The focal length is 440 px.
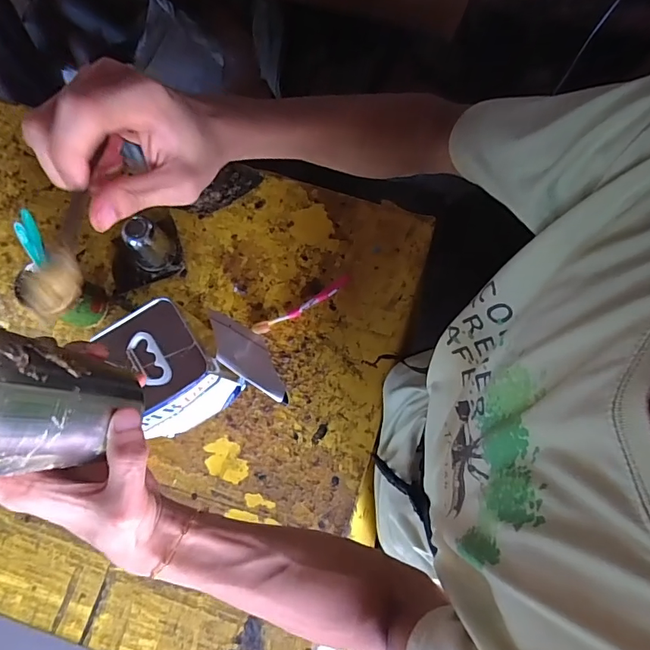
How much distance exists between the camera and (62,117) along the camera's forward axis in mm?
194

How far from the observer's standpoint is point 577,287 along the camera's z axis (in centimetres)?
26.5

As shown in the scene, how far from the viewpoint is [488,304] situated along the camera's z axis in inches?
14.91

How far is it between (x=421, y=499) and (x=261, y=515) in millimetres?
290

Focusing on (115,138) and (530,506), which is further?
(530,506)

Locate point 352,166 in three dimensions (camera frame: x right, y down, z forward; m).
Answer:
(0.024, -0.140, 0.394)

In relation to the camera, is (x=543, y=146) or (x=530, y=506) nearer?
(x=530, y=506)

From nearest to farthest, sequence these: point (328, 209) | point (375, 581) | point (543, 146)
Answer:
point (543, 146), point (375, 581), point (328, 209)

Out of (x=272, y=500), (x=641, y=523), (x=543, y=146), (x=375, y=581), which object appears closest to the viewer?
(x=641, y=523)

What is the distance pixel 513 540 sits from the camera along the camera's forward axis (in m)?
0.243

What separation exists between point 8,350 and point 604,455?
271mm

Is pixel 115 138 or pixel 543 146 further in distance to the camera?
pixel 543 146

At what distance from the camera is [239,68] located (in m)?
1.556

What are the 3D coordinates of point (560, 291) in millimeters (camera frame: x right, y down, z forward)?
(148, -21, 279)

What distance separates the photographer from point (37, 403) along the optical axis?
208mm

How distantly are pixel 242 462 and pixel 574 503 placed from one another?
0.544 meters

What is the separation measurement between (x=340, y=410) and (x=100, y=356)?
0.482 metres

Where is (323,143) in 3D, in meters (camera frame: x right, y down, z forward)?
(-0.001, -0.143, 0.349)

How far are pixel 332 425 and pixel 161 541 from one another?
0.430m

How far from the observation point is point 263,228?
77.3 centimetres

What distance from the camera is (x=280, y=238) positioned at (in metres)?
0.765

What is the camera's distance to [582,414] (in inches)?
8.76

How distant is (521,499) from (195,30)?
166.4 centimetres
